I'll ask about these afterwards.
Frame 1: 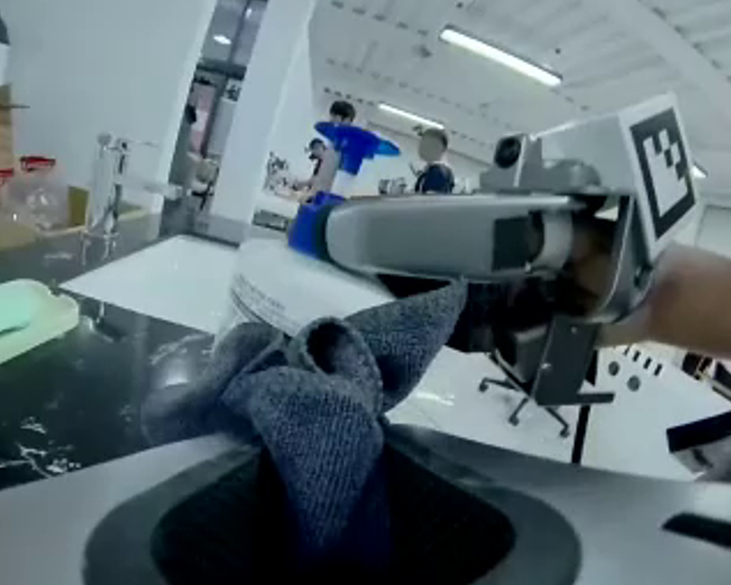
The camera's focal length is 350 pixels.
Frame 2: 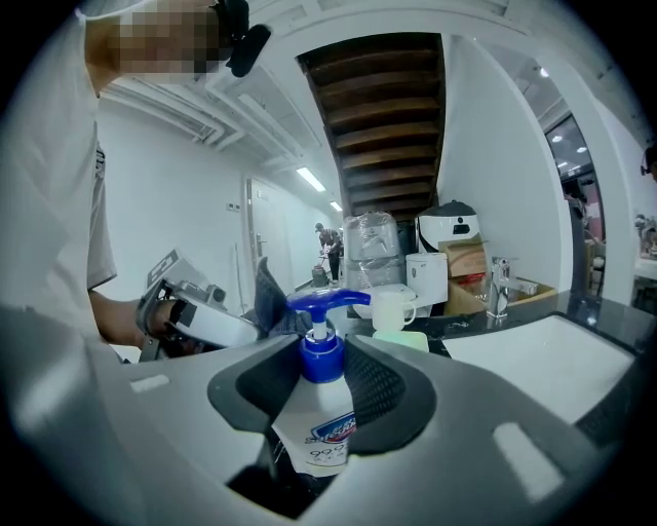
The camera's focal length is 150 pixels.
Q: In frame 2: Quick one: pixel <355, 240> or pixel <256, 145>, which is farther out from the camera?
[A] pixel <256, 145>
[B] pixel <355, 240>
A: A
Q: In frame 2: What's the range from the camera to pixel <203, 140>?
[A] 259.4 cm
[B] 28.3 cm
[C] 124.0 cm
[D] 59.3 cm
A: C
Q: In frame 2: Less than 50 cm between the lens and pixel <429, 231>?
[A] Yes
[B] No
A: B
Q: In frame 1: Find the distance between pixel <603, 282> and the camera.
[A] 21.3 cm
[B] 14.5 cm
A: B
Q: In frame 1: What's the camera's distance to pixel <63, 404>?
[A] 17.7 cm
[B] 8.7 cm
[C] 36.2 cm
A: A
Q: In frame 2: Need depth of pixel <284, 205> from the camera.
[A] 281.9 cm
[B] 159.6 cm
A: A
